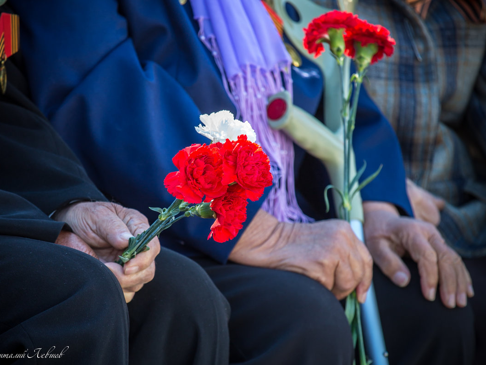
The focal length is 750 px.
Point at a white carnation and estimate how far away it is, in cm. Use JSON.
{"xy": [224, 127], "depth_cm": 82.1}
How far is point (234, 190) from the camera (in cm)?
82.6
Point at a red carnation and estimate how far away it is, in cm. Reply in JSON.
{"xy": [196, 174], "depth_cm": 78.7}
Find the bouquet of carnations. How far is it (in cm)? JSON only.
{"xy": [212, 180], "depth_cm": 79.3}
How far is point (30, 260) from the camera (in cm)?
89.1
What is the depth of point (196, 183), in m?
0.789
